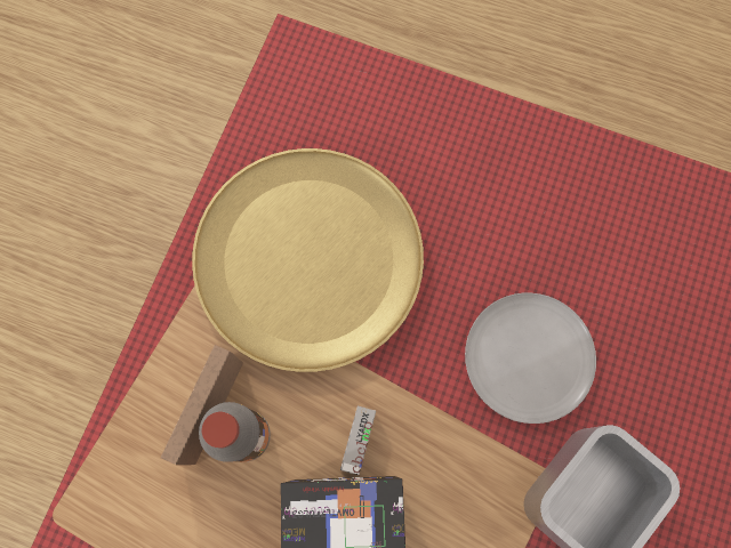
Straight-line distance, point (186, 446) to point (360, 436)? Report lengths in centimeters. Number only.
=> 17
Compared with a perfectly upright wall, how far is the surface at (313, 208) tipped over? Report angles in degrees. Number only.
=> 90
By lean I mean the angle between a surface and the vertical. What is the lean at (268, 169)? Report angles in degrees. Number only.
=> 63
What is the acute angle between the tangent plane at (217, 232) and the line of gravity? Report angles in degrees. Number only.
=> 69
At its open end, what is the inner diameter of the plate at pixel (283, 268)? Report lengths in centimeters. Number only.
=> 24
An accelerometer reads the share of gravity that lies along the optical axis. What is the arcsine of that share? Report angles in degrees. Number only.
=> 76
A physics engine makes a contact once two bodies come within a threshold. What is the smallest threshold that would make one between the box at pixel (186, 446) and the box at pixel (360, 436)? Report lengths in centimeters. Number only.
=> 13
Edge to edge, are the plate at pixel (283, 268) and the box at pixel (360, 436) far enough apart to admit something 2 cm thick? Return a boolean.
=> True
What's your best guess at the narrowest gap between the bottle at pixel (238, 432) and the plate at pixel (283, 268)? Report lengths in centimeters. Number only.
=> 5
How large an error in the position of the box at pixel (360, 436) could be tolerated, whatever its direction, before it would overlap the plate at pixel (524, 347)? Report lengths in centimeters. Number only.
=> 10
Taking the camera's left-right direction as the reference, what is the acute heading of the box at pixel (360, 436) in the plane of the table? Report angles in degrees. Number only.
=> 75
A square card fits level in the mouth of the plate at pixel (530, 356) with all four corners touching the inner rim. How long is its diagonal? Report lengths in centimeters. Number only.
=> 14
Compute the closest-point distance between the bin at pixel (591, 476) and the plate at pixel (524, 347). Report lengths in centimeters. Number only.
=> 2
